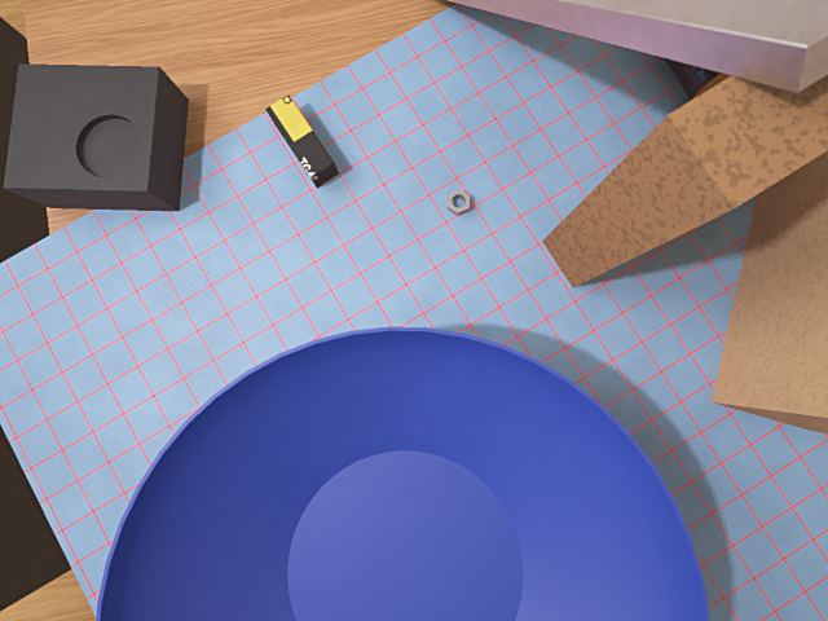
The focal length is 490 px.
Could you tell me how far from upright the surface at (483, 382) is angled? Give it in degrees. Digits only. 44
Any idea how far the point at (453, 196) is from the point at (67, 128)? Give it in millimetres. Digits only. 216
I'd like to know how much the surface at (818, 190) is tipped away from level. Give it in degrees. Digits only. 90
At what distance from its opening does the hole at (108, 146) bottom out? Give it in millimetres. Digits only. 5
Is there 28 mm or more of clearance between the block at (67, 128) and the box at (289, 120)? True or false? True
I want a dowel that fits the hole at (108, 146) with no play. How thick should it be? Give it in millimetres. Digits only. 36
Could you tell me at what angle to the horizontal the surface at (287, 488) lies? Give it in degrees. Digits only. 35
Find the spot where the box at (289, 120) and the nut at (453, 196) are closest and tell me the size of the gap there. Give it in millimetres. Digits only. 67
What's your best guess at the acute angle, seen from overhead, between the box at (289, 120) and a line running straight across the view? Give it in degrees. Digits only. 57
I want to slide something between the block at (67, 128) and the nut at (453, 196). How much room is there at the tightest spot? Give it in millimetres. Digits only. 163
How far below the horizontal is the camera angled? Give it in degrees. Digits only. 84
